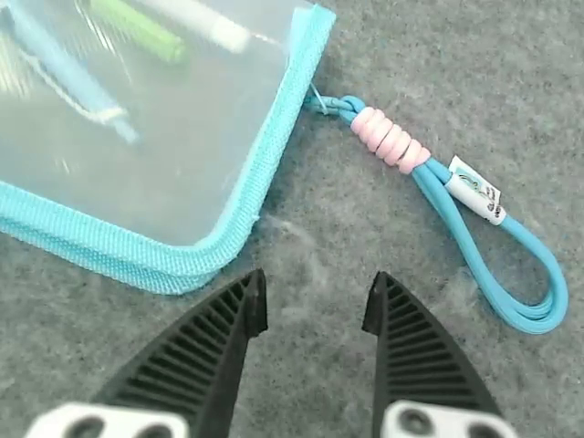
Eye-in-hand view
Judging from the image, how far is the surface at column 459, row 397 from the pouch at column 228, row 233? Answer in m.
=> 0.094 m
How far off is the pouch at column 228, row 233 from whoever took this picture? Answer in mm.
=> 149 mm
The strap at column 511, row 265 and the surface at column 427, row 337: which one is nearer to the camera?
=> the surface at column 427, row 337
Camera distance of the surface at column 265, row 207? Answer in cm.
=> 16.8 cm
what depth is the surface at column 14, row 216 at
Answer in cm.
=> 13.7 cm
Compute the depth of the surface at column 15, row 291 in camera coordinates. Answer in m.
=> 0.143 m
